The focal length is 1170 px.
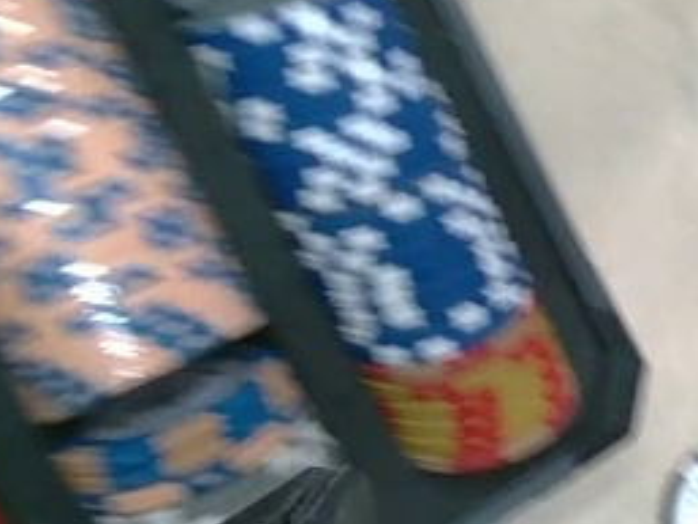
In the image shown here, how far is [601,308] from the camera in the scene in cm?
24.2

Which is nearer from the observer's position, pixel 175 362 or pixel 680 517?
pixel 175 362

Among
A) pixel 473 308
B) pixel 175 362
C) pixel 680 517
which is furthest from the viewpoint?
pixel 680 517

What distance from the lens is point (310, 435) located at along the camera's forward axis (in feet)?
0.691

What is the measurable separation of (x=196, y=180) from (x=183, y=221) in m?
0.015

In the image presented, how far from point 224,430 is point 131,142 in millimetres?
49

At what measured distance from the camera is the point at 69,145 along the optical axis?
0.199 metres

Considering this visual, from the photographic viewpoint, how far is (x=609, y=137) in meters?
0.312

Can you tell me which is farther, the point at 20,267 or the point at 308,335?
the point at 308,335

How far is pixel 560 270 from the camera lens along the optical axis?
24.2 cm

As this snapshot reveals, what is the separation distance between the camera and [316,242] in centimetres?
22.2

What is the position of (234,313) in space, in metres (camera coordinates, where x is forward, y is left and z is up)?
(0.205, 0.018, -0.009)

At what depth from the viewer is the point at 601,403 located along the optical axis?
0.782 ft

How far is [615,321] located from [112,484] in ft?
0.341

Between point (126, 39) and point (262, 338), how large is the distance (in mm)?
57

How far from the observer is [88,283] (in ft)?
0.644

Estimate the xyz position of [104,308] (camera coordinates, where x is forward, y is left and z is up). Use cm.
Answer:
(19.6, 3.6, -0.7)

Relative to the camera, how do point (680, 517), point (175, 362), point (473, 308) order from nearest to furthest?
1. point (175, 362)
2. point (473, 308)
3. point (680, 517)

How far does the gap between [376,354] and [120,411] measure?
0.047m

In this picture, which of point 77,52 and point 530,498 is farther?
point 530,498

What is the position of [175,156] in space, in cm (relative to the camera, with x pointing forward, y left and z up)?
(21.4, 2.8, 1.8)

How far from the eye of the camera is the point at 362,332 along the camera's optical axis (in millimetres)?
222

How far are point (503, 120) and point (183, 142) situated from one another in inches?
2.53
